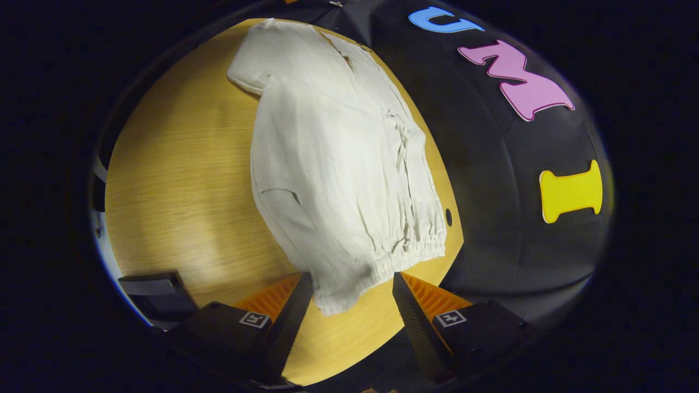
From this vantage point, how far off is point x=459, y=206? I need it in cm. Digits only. 51.7
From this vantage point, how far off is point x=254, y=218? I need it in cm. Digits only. 11.9
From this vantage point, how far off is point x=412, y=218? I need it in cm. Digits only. 25.6
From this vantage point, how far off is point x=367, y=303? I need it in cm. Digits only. 17.0
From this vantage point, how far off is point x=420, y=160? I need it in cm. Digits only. 34.6
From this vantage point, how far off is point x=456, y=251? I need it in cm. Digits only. 43.0
